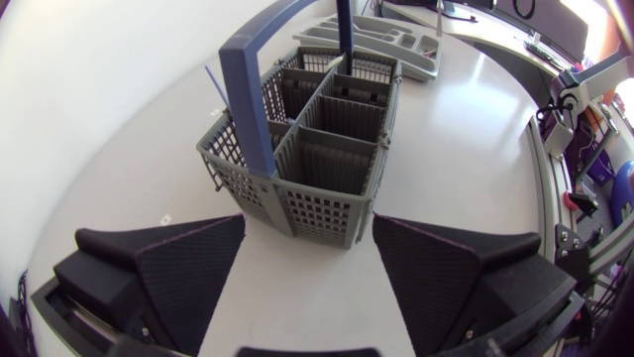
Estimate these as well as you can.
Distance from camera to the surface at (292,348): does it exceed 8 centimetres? yes
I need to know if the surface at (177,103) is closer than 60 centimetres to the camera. yes
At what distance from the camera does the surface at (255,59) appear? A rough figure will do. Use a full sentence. From the viewpoint of this photo, the surface at (255,59) is 10 centimetres away.
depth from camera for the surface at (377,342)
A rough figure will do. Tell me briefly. The scene depth at the surface at (377,342) is 16 centimetres.
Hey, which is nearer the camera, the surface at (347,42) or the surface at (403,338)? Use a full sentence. Between the surface at (347,42) and the surface at (403,338), the lens is nearest to the surface at (403,338).
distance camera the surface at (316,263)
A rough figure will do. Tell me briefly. The scene depth at the surface at (316,263) is 22 centimetres.
